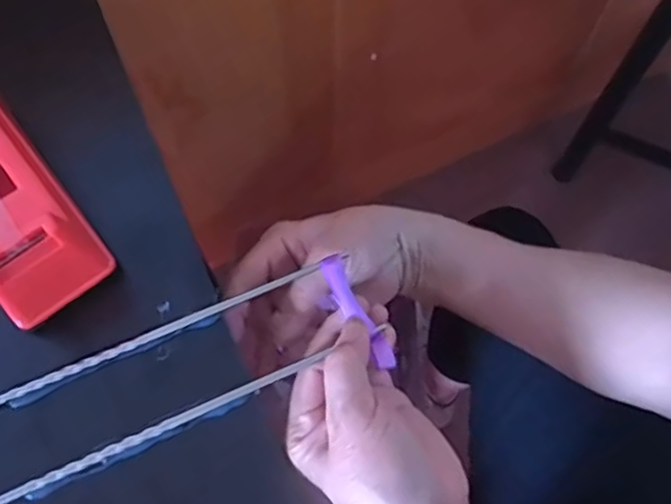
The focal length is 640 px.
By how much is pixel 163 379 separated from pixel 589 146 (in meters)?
0.986

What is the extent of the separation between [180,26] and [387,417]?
1.475ft

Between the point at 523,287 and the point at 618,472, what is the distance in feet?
0.777

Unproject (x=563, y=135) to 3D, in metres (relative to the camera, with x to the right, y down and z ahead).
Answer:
(0.491, -0.252, 1.365)

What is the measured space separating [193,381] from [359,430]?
0.330 feet

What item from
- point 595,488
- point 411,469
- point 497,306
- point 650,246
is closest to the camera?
point 411,469

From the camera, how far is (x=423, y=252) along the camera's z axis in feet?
1.352

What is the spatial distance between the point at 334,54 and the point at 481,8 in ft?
0.746

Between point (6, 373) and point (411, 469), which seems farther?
point (6, 373)

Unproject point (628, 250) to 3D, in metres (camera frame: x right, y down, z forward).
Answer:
(0.650, -0.005, 1.420)

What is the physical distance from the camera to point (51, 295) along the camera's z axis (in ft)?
1.086

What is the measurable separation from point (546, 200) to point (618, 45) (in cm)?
47.9

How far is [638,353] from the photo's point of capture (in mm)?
370

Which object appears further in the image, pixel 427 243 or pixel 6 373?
pixel 427 243

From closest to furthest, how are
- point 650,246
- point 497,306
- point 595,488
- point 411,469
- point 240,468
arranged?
point 411,469 < point 240,468 < point 497,306 < point 595,488 < point 650,246

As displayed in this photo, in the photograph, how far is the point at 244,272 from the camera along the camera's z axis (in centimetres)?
39.9

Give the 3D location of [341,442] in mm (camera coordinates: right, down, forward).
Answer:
(3, 89, 305)

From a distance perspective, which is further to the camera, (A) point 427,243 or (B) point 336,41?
(B) point 336,41

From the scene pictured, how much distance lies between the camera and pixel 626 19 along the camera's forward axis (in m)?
0.994

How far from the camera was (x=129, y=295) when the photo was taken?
36.6 centimetres

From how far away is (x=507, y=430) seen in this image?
0.567 m

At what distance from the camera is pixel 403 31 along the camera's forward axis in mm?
779

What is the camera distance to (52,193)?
1.106ft
